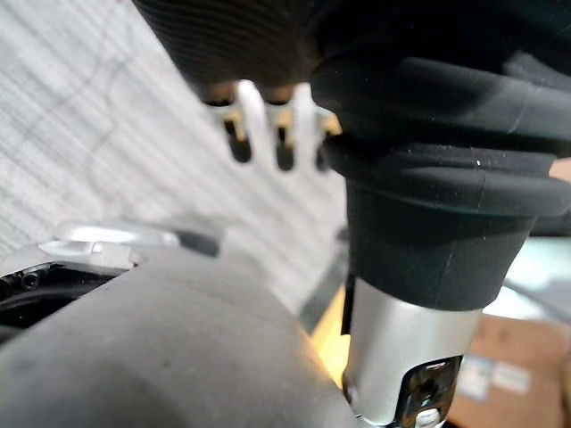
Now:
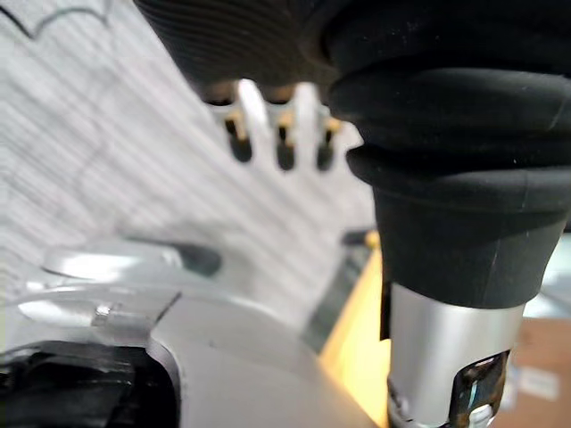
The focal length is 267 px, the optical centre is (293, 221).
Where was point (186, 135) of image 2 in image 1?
[190, 127]
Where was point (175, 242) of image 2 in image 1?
[176, 228]
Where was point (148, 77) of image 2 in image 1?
[156, 68]
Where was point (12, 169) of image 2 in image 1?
[23, 153]
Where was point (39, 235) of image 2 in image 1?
[48, 217]
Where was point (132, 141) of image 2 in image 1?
[138, 130]
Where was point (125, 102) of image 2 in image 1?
[133, 92]
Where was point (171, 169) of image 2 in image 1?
[175, 159]
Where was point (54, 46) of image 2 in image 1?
[67, 36]
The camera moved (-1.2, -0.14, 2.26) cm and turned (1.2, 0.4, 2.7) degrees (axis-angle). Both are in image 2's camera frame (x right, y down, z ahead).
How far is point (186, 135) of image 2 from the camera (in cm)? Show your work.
Same point in image 1: (190, 127)
Lens distortion: small
With the camera's turn undone = (190, 127) rotated by (-1.2, -0.4, -2.7) degrees = (184, 138)
Shift in y = 138 - 135 = 3 px, too small to triangulate
Estimated depth ≈ 56.6 cm
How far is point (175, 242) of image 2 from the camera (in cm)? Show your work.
Same point in image 1: (176, 228)
Lens distortion: small
With the camera's turn undone = (176, 228) rotated by (-1.2, -0.4, -2.7) degrees = (174, 239)
Shift in y = 239 - 242 = -3 px, too small to triangulate
Estimated depth ≈ 53.8 cm
